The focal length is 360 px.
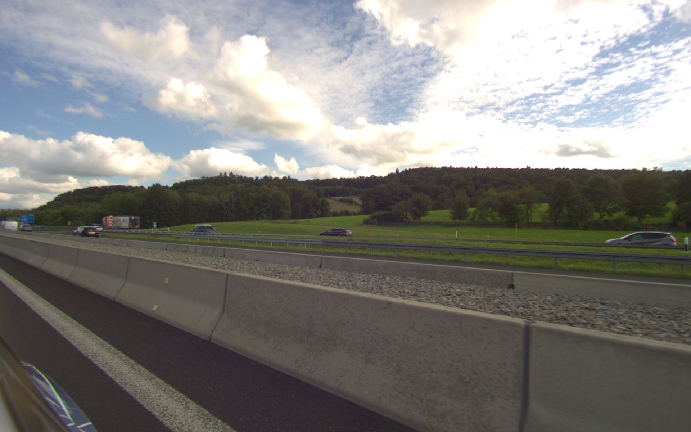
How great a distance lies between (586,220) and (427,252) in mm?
59578

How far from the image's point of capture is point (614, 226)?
65.3 m

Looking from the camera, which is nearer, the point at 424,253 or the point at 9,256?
the point at 9,256

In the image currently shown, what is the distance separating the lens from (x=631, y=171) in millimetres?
73581

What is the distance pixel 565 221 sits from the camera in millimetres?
69074

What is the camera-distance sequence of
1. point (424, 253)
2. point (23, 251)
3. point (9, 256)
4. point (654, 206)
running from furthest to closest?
1. point (654, 206)
2. point (424, 253)
3. point (9, 256)
4. point (23, 251)

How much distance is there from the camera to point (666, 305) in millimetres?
3508

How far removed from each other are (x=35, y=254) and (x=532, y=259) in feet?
71.3

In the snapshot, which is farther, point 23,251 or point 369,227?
point 369,227

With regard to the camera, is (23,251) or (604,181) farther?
(604,181)

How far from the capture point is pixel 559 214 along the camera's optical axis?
225 feet

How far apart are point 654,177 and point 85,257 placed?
306 ft

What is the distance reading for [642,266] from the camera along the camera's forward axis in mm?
16113

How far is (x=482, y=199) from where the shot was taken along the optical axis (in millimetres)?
76357

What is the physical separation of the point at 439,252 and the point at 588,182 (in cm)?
6683

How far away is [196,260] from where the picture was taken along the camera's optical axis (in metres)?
8.42

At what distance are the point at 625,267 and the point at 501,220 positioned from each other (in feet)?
195

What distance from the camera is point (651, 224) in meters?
74.2

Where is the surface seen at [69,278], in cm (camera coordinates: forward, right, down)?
(884, -666, 153)

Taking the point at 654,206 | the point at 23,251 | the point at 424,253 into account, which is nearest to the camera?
the point at 23,251

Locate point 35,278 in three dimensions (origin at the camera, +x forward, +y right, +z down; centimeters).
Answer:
(975, -826, 168)

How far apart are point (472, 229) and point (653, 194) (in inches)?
1415

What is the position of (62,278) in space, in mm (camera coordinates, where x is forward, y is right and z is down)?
(9240, -7139, 1597)
